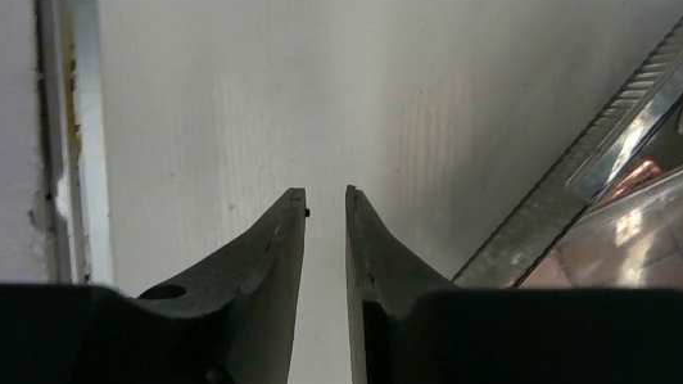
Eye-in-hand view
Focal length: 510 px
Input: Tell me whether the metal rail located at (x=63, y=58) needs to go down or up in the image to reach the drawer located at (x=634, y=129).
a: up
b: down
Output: b
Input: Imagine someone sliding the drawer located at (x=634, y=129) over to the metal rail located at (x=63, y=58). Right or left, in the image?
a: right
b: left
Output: b
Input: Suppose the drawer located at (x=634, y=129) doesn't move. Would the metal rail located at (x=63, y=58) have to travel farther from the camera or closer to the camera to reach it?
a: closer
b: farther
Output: a
